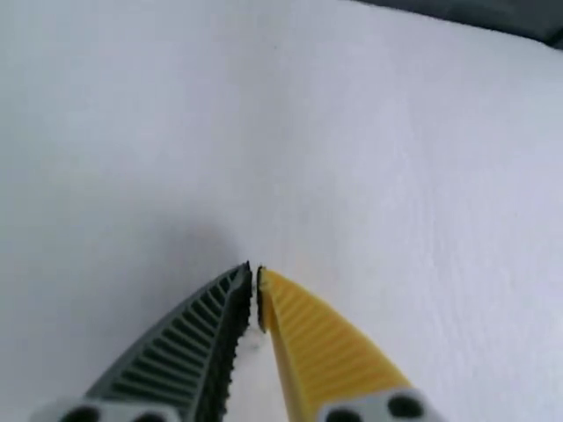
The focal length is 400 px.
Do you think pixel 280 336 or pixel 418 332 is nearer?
pixel 280 336

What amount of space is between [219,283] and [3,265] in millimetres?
89

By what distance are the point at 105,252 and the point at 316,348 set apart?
101mm

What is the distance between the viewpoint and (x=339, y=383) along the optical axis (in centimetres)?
8.7

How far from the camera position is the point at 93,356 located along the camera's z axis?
5.76 inches

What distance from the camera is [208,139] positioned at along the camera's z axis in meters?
0.185

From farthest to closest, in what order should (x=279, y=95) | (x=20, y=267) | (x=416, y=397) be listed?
(x=279, y=95) → (x=20, y=267) → (x=416, y=397)

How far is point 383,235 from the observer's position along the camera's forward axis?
0.193 m

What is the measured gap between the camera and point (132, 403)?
0.078 meters

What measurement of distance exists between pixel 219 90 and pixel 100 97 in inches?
2.11

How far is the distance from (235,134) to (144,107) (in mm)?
43

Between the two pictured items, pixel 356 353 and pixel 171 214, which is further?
pixel 171 214

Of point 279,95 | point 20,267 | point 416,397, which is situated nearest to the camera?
point 416,397

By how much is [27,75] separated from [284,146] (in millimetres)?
117

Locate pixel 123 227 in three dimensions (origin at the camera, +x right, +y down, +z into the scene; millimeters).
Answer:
(-65, 6, 163)

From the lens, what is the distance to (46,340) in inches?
5.67

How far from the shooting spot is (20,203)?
0.155m

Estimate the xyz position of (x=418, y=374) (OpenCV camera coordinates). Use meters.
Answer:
(0.060, 0.072, 0.176)

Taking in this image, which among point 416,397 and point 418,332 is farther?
point 418,332

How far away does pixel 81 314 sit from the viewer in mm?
149

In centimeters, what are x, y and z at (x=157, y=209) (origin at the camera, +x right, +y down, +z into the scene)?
(-5.3, -0.1, 16.9)

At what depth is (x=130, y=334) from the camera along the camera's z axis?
0.498ft

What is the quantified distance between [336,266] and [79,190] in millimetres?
114
